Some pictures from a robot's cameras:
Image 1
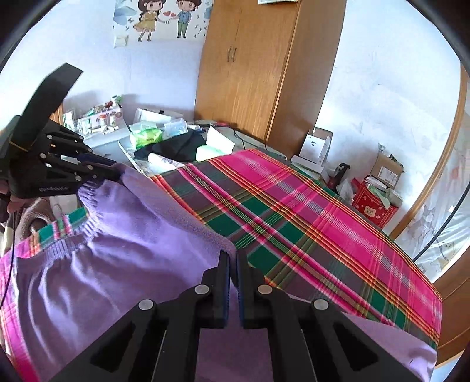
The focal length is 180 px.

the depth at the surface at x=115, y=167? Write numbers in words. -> seven inches
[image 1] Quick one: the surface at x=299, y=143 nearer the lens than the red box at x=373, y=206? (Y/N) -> N
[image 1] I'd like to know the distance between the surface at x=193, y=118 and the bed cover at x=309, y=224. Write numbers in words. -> fifty-eight inches
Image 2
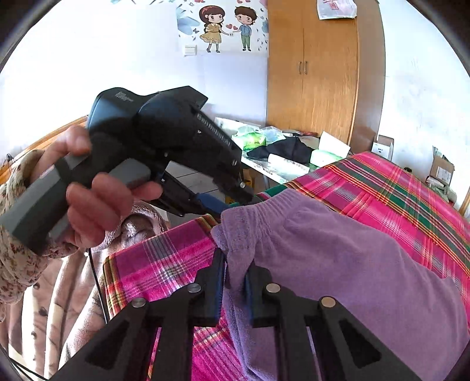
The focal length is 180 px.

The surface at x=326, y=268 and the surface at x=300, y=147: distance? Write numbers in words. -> twenty-seven inches
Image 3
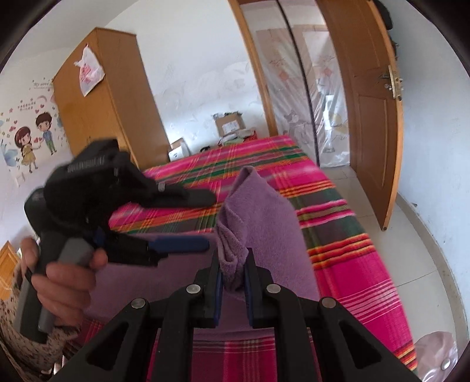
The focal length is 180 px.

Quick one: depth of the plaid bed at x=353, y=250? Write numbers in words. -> six inches
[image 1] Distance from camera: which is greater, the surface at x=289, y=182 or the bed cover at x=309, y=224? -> the surface at x=289, y=182
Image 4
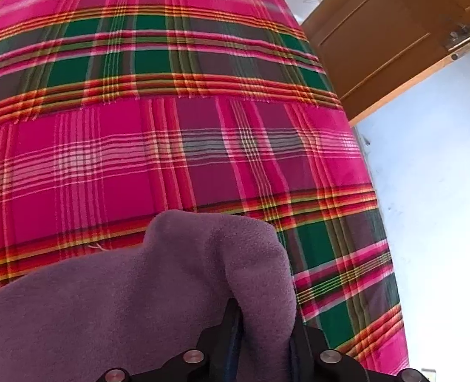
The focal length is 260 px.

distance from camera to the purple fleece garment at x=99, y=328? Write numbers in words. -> four inches
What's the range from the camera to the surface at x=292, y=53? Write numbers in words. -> thirteen inches
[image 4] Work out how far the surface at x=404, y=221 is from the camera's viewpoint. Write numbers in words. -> forty-four inches
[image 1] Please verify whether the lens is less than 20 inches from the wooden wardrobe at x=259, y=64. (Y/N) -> N
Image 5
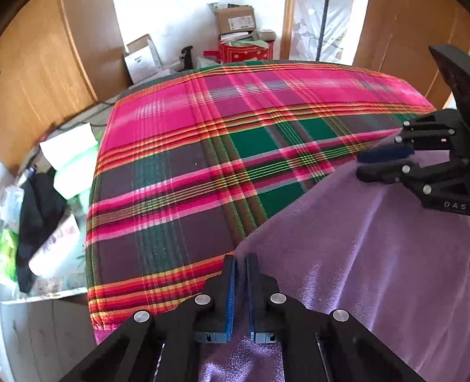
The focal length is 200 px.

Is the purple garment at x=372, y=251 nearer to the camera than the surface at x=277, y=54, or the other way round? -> the purple garment at x=372, y=251
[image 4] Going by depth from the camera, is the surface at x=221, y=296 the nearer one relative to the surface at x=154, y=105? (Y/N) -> Y
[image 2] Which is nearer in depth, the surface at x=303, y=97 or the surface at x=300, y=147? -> the surface at x=300, y=147
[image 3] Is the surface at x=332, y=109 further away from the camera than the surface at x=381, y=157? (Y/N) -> Y
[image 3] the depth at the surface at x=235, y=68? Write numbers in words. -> forty-six inches
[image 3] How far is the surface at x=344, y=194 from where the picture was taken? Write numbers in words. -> fifty-three inches
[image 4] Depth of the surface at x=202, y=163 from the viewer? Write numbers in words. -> eight inches
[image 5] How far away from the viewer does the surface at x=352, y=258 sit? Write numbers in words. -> four inches
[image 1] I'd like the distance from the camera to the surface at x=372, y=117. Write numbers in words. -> thirty-three inches
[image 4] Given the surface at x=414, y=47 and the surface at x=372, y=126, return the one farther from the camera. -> the surface at x=372, y=126
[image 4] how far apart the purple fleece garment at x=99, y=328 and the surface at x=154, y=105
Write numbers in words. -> seven inches
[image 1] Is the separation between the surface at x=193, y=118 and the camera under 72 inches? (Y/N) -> Y
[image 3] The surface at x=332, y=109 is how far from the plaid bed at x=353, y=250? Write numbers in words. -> seventy-four inches
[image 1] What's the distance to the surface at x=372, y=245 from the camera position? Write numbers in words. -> eleven inches
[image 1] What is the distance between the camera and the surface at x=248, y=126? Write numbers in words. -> forty inches
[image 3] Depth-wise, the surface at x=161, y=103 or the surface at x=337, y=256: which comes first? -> the surface at x=337, y=256
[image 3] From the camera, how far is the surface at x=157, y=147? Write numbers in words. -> fifty-seven inches
